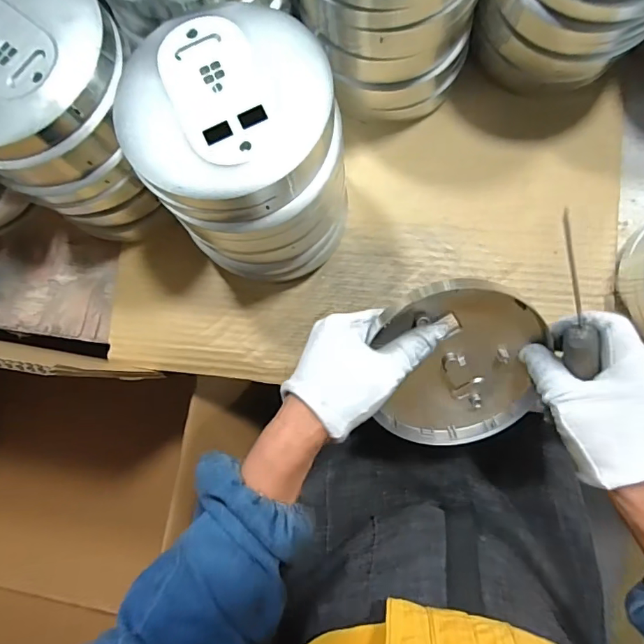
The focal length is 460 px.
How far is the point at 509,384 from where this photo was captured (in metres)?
0.347

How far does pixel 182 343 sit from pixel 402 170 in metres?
0.260

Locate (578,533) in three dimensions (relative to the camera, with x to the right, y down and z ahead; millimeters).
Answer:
(248, 205, 429)

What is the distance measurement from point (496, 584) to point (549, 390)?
175mm

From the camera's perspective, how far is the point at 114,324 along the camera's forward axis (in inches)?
17.21

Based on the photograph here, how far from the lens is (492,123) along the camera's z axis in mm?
412

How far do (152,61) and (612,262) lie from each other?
0.385 m

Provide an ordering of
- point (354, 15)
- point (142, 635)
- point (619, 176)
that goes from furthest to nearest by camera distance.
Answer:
point (619, 176) > point (354, 15) > point (142, 635)

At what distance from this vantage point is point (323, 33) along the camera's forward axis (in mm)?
348

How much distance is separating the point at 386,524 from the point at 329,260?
0.242 metres

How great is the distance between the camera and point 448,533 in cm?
38.0

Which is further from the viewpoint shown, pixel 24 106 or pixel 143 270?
pixel 143 270

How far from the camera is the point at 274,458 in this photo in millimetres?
299

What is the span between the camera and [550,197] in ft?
1.316

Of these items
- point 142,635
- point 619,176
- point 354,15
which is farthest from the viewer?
point 619,176

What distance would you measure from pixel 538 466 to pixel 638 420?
0.616ft

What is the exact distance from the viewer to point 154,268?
1.428 ft

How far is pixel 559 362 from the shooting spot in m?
0.305

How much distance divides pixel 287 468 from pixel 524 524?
0.844 ft

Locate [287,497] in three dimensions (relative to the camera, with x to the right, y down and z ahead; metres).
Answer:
(-0.023, 0.120, 0.309)

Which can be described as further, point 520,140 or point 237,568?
point 520,140

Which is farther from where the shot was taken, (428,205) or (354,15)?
(428,205)

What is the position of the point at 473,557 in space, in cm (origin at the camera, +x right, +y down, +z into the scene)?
(12.4, 19.3, 36.5)
